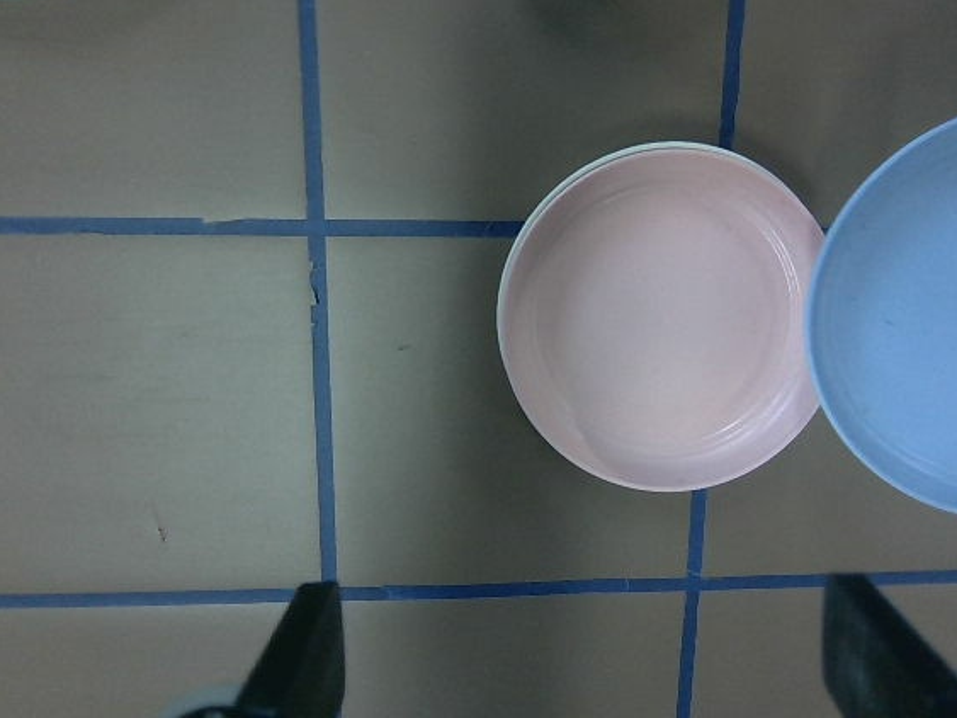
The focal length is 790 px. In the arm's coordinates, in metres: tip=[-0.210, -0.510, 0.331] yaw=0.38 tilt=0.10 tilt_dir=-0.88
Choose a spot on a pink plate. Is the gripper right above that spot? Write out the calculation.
Pink plate: pixel (656, 279)
Spot straight below the gripper: (521, 306)
Offset right in the picture ≈ 0.086 m
Offset up in the picture ≈ 0.011 m
Picture right, in the arm's axes = (cos(yaw), sin(yaw)) = (cos(0.38), sin(0.38)) = (0.929, 0.371)
Picture up, in the arm's axes = (-sin(yaw), cos(yaw)) = (-0.371, 0.929)
Move = offset right × picture right + offset up × picture up = 0.086 × (0.929, 0.371) + 0.011 × (-0.371, 0.929) = (0.076, 0.042) m
Goal = tip + move = (-0.210, -0.510) + (0.076, 0.042) = (-0.134, -0.468) m
Distance to move = √(0.076² + 0.042²) = 0.087 m
Lined up (within 0.02 m)? 0.087 ≥ 0.02, so no
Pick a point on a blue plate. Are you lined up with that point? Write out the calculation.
Blue plate: pixel (932, 291)
Spot straight below the gripper: (521, 306)
Offset right in the picture ≈ 0.232 m
Offset up in the picture ≈ 0.011 m
Picture right, in the arm's axes = (cos(yaw), sin(yaw)) = (cos(0.38), sin(0.38)) = (0.929, 0.371)
Picture up, in the arm's axes = (-sin(yaw), cos(yaw)) = (-0.371, 0.929)
Move = offset right × picture right + offset up × picture up = 0.232 × (0.929, 0.371) + 0.011 × (-0.371, 0.929) = (0.211, 0.096) m
Goal = tip + move = (-0.210, -0.510) + (0.211, 0.096) = (0.001, -0.414) m
Distance to move = √(0.211² + 0.096²) = 0.232 m
Lined up (within 0.02 m)? 0.232 ≥ 0.02, so no
